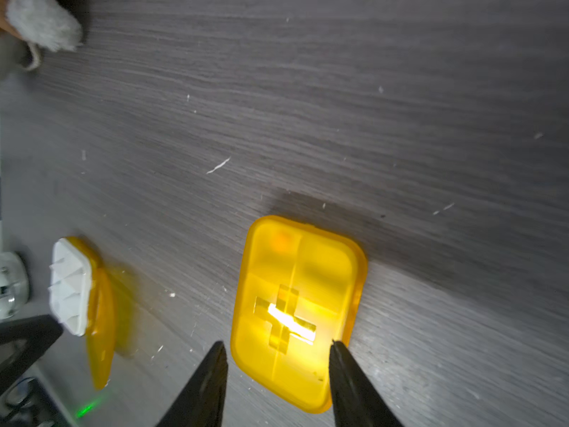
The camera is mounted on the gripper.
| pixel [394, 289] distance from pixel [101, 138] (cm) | 28.3 |
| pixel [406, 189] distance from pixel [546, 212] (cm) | 5.4 |
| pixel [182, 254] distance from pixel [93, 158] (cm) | 14.7 |
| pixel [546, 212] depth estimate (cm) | 10.0 |
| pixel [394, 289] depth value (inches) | 5.1 |
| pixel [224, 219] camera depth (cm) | 17.6 |
